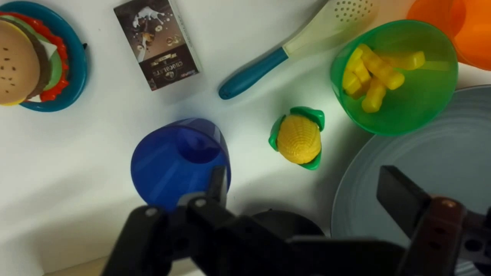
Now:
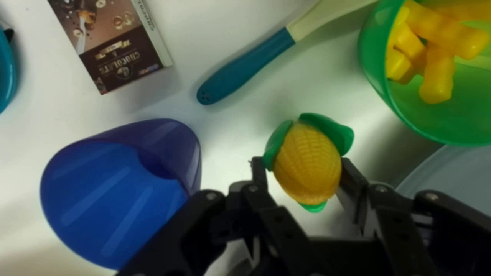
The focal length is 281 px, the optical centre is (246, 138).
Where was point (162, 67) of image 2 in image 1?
[197, 72]
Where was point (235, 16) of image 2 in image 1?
[247, 38]
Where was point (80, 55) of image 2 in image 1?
[140, 63]
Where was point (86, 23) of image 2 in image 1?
[147, 41]
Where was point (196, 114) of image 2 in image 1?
[217, 106]
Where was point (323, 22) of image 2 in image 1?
[307, 44]
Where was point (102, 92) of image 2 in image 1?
[153, 89]
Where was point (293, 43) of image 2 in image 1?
[286, 57]
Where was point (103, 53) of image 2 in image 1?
[157, 62]
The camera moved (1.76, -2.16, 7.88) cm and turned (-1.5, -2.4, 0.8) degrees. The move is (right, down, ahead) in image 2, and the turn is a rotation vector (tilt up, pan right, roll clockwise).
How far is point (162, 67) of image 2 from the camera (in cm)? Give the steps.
In image 1: (197, 72)
Lens distortion: small
Corrected for the turn = (197, 72) rotated by (1.5, 2.4, -0.8) degrees = (208, 65)
Parallax in x = 208 - 162 = 46 px
Pixels from centre = 208 - 246 = -38 px
Depth = (focal length · move right - pixels from centre · move ahead) / parallax = (281 · 1.76 - (-38) · 7.88) / 46 = (494.56 - (-299.44)) / 46 = 794 / 46 = 17.3 cm
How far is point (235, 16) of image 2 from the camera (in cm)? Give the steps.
In image 1: (247, 38)
Lens distortion: small
Corrected for the turn = (247, 38) rotated by (1.5, 2.4, -0.8) degrees = (257, 29)
Parallax in x = 257 - 235 = 22 px
Pixels from centre = 257 - 246 = 11 px
Depth = (focal length · move right - pixels from centre · move ahead) / parallax = (281 · 1.76 - 11 · 7.88) / 22 = (494.56 - 86.68) / 22 = 407.88 / 22 = 18.5 cm
